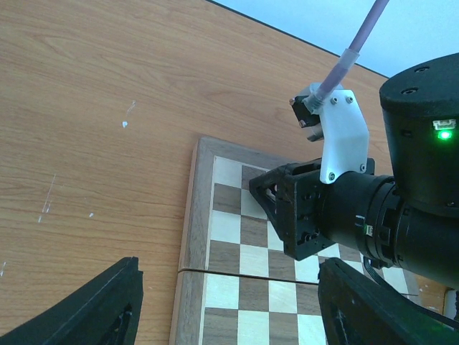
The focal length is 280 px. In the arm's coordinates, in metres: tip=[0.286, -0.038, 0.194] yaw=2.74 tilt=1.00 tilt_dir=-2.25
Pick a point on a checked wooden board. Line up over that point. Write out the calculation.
Checked wooden board: pixel (242, 292)
Spot straight below the gripper: (149, 308)
Gap right in the picture ≈ 0.077 m
Gap up in the picture ≈ 0.013 m
Picture right, in the arm's axes = (cos(yaw), sin(yaw)) = (cos(2.74), sin(2.74)) = (-0.920, 0.391)
Picture up, in the arm's axes = (-sin(yaw), cos(yaw)) = (-0.391, -0.920)
Move = gap right · picture right + gap up · picture up = 0.077 · (-0.920, 0.391) + 0.013 · (-0.391, -0.920) = (-0.076, 0.018) m
New position = tip + move = (0.286, -0.038) + (-0.076, 0.018) = (0.210, -0.020) m
Length of the move = √((-0.076)² + 0.018²) = 0.078 m
Lined up before moving (within 0.02 m)? 0.078 ≥ 0.02, so no
